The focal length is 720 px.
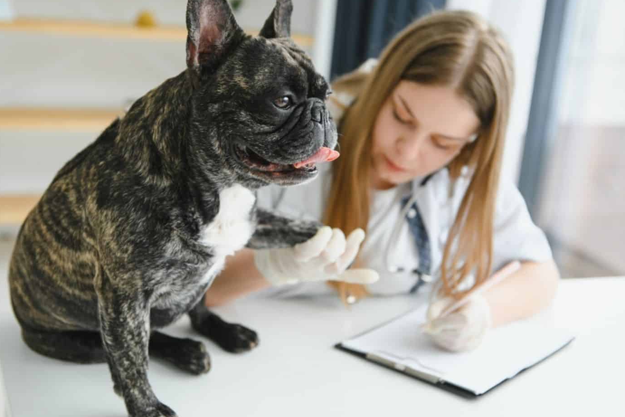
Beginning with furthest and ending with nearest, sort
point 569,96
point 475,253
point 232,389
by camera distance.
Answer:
point 569,96
point 475,253
point 232,389

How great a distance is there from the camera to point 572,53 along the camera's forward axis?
256 cm

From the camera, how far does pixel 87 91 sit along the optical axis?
3.09m

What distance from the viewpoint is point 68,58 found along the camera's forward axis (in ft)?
9.93

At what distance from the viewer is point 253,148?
0.80 m

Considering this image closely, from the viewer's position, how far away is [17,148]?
306 cm

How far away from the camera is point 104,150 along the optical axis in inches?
34.6

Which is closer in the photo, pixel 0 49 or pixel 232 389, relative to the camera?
pixel 232 389

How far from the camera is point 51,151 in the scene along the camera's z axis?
10.2ft

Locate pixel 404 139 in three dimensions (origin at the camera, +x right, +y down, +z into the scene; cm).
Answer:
(17, -13, 132)

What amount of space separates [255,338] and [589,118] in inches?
76.8

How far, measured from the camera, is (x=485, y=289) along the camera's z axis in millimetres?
1299

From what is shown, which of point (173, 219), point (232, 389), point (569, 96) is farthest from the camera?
point (569, 96)

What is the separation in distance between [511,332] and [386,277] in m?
0.26

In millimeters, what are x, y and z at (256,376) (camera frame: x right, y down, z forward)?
(-81, 242, 1041)

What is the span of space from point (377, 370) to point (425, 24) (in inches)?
26.5

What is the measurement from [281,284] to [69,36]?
89.4 inches

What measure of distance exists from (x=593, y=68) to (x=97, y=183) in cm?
216

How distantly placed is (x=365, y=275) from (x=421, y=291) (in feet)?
1.43

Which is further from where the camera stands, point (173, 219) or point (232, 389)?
point (232, 389)

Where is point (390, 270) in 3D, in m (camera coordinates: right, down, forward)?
(0.15, 0.12, 1.41)

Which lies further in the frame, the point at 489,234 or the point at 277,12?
the point at 489,234

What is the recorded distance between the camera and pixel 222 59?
79 cm
